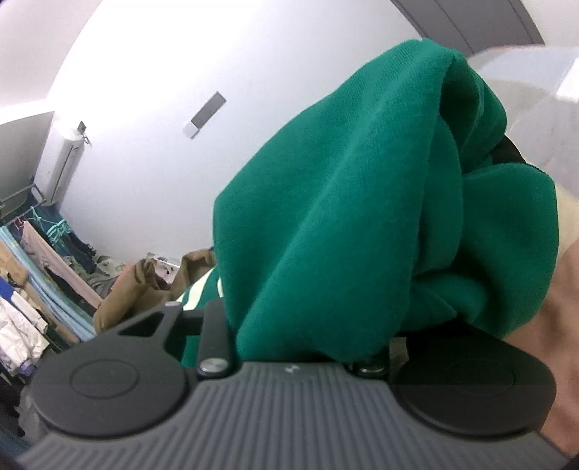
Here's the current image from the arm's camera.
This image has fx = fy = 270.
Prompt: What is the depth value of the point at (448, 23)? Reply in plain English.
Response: Judging by eye, the point at (448, 23) is 0.97 metres from the camera.

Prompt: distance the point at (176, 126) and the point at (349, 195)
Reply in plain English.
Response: Going straight from the point at (176, 126) to the point at (349, 195) covers 1.68 metres.

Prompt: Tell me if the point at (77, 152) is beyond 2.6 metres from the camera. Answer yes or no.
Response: No

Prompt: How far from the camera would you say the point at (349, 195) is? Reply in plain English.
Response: The depth of the point at (349, 195) is 0.05 metres.

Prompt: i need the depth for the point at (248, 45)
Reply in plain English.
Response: Along the camera's viewing axis, the point at (248, 45) is 1.27 metres out.

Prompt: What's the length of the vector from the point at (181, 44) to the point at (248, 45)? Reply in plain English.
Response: Measured point to point, the point at (181, 44) and the point at (248, 45) are 0.41 metres apart.

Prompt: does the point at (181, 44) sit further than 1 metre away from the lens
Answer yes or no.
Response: Yes

